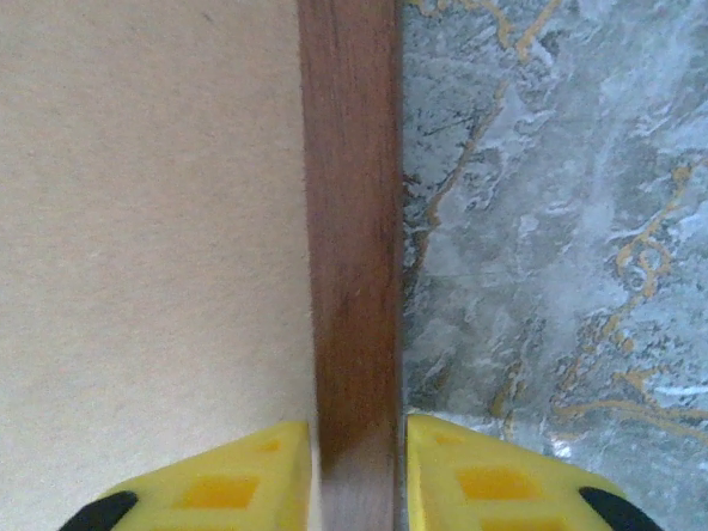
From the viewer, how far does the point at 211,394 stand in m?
0.11

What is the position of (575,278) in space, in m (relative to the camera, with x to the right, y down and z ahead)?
(0.043, 0.002, 0.091)

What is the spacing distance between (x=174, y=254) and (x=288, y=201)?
0.095 feet

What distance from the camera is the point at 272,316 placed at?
101 millimetres

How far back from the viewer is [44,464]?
0.403 feet

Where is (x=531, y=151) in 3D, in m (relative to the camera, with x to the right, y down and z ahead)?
(0.033, -0.021, 0.086)

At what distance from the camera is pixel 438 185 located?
0.09m

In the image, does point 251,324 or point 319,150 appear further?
point 251,324

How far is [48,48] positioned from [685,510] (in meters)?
0.17

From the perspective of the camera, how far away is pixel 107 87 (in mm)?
95

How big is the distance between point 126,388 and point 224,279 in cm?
4.0

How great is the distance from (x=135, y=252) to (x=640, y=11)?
0.11 meters

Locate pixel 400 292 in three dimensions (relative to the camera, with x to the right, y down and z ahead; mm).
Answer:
(9, 5, 88)

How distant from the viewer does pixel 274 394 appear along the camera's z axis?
0.11 m

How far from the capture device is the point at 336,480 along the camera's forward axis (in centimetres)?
9.5

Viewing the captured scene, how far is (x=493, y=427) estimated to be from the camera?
0.10 metres

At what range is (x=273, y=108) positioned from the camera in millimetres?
90

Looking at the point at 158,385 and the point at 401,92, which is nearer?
the point at 401,92

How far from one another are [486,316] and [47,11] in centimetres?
10.9

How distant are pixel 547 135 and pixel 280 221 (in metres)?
0.05
